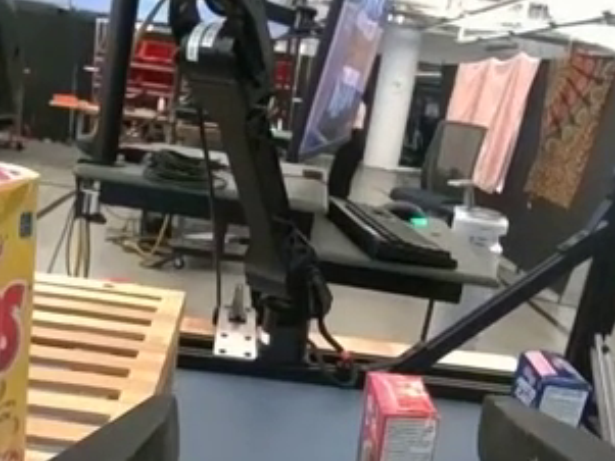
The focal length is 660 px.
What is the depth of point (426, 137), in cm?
537.4
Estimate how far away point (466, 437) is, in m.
0.702
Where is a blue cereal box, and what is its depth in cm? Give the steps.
Pixel: (548, 386)
Opposite edges: (518, 369), (586, 401)
Size in the image = √((586 - 518)² + (401 - 369)²) = 75 px
Real size ≈ 6.7 cm
Distance from the camera = focal length · real size / size in the image = 660 · 6.7 / 75 = 59.0 cm
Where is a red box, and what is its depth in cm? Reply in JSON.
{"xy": [399, 421], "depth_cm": 46.3}
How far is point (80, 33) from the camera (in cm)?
505.9
